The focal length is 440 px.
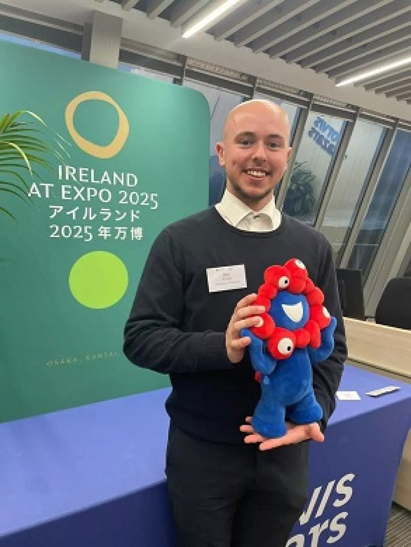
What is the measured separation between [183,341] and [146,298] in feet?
0.49

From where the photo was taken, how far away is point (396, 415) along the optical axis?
1.96 m

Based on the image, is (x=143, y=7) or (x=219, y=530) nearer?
(x=219, y=530)

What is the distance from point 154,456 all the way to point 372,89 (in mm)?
5917

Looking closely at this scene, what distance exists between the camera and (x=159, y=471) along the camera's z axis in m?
1.33

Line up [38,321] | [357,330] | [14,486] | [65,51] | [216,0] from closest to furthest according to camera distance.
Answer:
[14,486] < [38,321] < [357,330] < [216,0] < [65,51]

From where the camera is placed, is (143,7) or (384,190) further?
(384,190)

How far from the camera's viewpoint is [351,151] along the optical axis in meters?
6.92

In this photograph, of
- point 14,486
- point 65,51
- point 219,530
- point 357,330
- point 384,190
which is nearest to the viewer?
point 219,530

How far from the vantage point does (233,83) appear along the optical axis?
531 centimetres

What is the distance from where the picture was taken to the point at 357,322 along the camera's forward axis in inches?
110

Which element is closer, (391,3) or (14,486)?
(14,486)

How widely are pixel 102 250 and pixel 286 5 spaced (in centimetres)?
311

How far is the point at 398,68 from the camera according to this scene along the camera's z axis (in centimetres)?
511

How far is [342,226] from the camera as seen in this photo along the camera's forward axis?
25.0 ft

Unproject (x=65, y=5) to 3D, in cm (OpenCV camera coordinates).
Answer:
(-119, -227, 370)

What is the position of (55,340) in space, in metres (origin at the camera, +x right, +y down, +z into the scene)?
(-0.70, 0.31, 2.04)

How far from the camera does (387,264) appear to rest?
827cm

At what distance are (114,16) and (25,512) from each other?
4026 mm

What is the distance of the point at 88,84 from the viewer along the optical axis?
6.84 feet

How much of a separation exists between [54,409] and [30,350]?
1.05ft

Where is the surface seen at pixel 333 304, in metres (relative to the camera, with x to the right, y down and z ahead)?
(0.34, 0.08, 1.17)

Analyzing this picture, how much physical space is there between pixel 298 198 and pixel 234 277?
6210 mm
